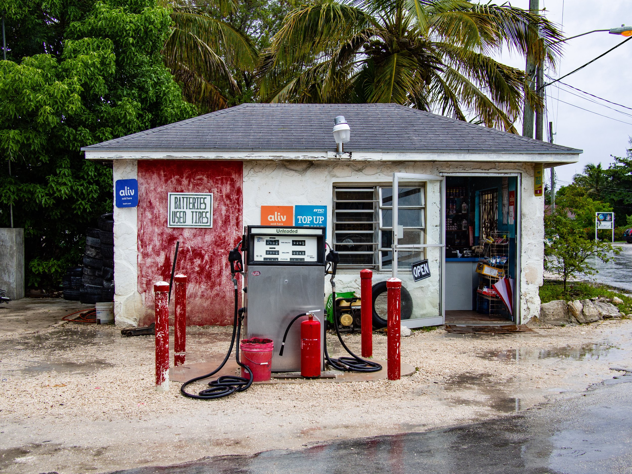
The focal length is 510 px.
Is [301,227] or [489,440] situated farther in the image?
[301,227]

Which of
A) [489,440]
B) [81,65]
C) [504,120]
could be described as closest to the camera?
[489,440]

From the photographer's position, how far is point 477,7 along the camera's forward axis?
13.0 metres

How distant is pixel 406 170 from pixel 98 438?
20.3 feet

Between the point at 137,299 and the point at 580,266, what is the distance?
8.25 meters

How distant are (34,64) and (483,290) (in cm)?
966

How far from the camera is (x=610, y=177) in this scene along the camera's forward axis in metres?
47.8

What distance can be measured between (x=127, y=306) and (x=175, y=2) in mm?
12987

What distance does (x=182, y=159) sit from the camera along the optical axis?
8141 mm

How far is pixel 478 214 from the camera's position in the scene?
10.4m

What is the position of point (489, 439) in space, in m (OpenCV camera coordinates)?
(1.36, 1.58, 3.97)

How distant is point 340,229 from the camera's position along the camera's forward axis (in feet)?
28.4

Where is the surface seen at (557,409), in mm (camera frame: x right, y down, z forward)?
(2216, 1588, 4676)

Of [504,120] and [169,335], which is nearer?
[169,335]

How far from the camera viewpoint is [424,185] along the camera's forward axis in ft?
28.0

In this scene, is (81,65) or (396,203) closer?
(396,203)

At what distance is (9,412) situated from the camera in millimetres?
4594

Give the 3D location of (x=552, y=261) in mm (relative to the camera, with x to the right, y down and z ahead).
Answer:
(4914, 514, 10555)

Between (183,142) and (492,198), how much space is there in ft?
19.1

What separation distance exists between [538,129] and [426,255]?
833 centimetres

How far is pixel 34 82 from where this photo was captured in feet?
31.3

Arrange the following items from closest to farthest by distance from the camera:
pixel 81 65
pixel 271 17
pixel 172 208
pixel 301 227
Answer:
1. pixel 301 227
2. pixel 172 208
3. pixel 81 65
4. pixel 271 17

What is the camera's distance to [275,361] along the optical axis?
5555mm
